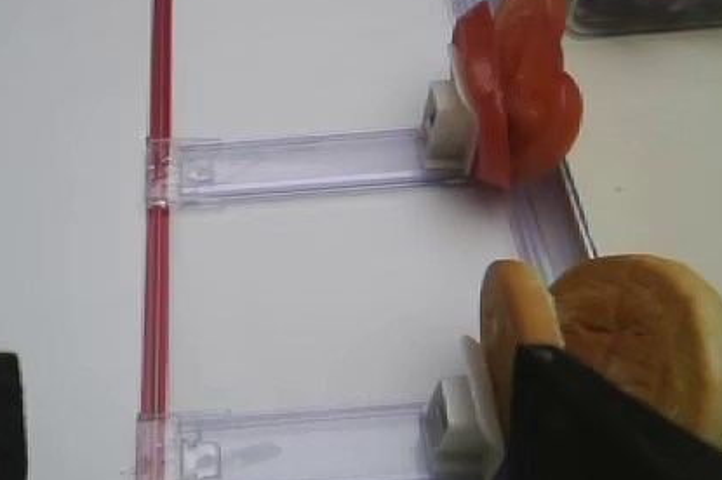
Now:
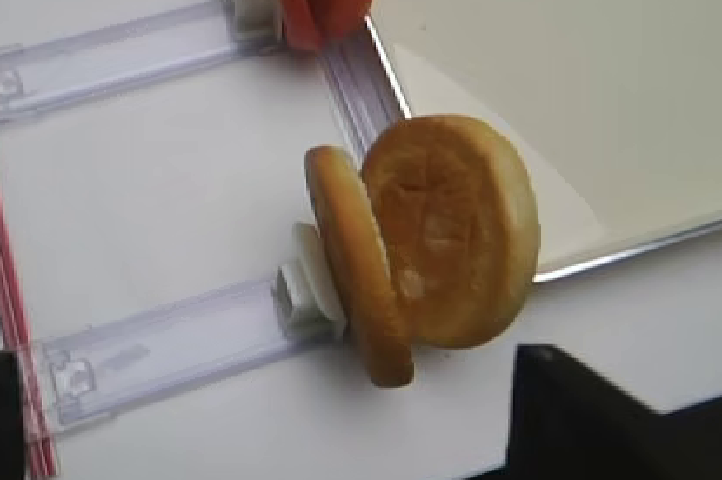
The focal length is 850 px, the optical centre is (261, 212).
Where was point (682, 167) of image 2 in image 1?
out of view
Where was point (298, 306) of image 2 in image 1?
[454, 427]
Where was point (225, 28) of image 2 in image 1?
[415, 155]
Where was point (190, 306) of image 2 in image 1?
[333, 415]
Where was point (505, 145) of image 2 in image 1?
[710, 291]
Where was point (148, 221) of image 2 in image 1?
[306, 321]
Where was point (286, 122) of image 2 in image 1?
[462, 253]
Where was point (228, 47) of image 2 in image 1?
[415, 173]
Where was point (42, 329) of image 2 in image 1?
[181, 404]
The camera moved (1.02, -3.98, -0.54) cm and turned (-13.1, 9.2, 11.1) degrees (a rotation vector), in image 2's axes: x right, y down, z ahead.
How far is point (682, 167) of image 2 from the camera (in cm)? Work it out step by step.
Same point in image 1: out of view, so can't triangulate
Depth ≈ 38.0 cm
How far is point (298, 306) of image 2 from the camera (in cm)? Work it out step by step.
Same point in image 1: (454, 427)
Lens distortion: small
Without the rotation = (454, 427) rotated by (13.1, -9.2, -11.1) degrees = (329, 200)
Disparity in y = 200 − 306 = -106 px
Pixels from centre = 200 − 212 = -12 px
Depth = (focal length × move down − pixels from centre × move ahead) ÷ disparity = (850 × (-3.98) − (-12) × (-0.54)) ÷ (-106) = (-3383 − 6.48) ÷ (-106) = -3389.48 ÷ (-106) = 32.0 cm
